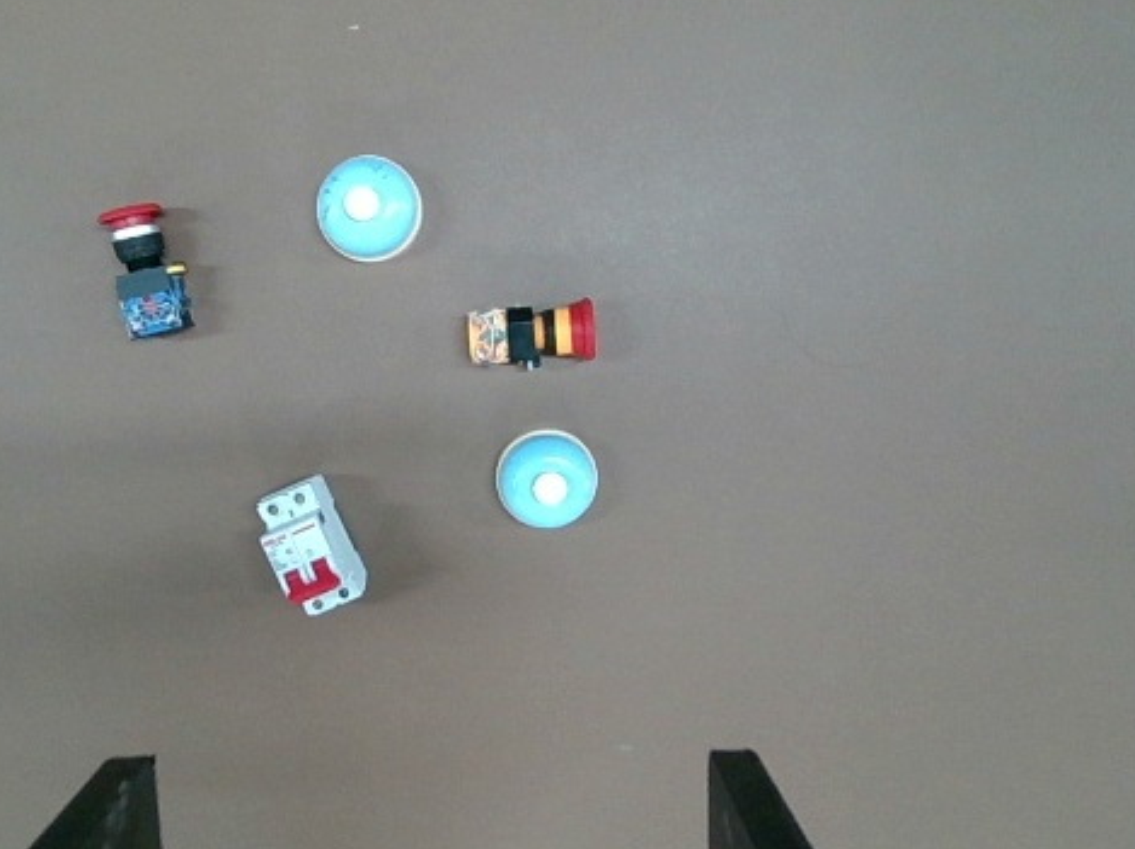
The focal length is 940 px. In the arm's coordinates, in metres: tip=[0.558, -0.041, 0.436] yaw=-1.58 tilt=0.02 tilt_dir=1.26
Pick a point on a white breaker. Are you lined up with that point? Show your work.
White breaker: pixel (308, 547)
Spot straight below the gripper: (486, 447)
Error right in the picture: about -0.103 m
Error up in the picture: about -0.049 m
Picture right, in the arm's axes = (cos(yaw), sin(yaw)) = (cos(-1.58), sin(-1.58)) = (-0.009, -1.000)
Picture up, in the arm's axes = (-sin(yaw), cos(yaw)) = (1.000, -0.009)
Move = error right * picture right + error up * picture up = -0.103 * (-0.009, -1.000) + (-0.049) * (1.000, -0.009) = (-0.048, 0.103) m
Goal = tip + move = (0.558, -0.041) + (-0.048, 0.103) = (0.510, 0.062) m
Length of the move = sqrt((-0.048)^2 + 0.103^2) = 0.114 m
Lined up (within 0.02 m)? 0.114 >= 0.02, so no
